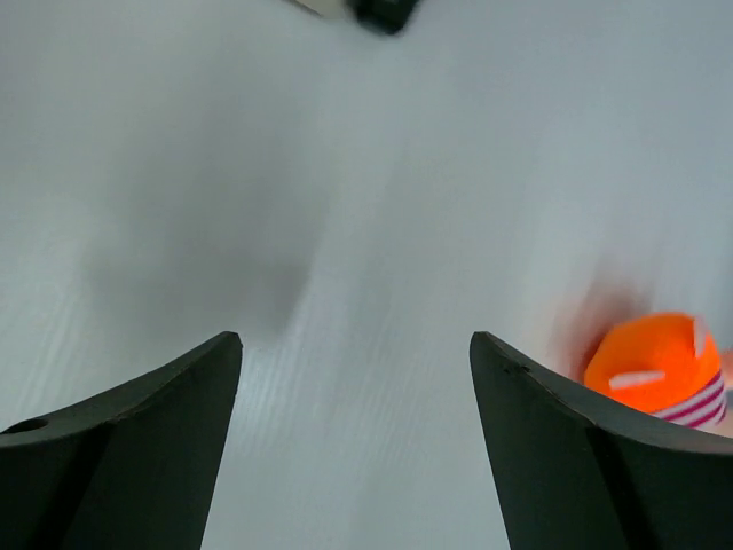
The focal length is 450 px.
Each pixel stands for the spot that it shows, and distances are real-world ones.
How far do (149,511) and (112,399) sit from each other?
23 millimetres

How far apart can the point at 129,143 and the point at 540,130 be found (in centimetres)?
23.4

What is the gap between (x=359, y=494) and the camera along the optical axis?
0.25 m

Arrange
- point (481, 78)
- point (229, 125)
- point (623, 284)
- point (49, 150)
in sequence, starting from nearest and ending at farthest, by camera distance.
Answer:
point (49, 150) → point (229, 125) → point (481, 78) → point (623, 284)

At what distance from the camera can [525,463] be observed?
0.328ft

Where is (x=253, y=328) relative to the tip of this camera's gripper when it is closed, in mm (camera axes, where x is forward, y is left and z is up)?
(66, 50, -4)

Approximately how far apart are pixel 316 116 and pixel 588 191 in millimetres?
201

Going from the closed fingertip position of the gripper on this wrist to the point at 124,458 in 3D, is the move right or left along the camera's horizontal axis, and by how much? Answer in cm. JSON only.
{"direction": "left", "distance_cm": 3.8}

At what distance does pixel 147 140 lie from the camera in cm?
18.7

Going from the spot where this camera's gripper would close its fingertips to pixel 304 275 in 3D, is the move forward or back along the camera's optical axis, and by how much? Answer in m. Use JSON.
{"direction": "forward", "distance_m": 0.075}

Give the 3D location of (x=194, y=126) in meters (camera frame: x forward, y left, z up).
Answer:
(0.195, 0.075, 0.066)

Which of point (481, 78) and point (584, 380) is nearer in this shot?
point (481, 78)

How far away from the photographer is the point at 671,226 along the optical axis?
35.8cm

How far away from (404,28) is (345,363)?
0.18 meters

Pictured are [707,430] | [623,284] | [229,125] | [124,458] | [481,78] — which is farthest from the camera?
[623,284]

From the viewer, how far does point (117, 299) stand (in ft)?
0.62

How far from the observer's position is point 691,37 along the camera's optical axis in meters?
0.35

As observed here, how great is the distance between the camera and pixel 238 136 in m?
0.20

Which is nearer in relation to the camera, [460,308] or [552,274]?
[460,308]

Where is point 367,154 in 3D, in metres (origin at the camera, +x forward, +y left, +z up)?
(0.232, 0.000, 0.065)

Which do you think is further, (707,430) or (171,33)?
(707,430)

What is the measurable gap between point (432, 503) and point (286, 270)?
6.83 inches

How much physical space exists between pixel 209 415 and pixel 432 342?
6.54 inches

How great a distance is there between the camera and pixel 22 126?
0.552ft

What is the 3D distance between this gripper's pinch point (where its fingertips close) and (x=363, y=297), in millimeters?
91

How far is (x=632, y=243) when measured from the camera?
0.34 metres

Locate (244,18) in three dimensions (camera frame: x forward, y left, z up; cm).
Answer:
(19.9, 5.5, 11.6)
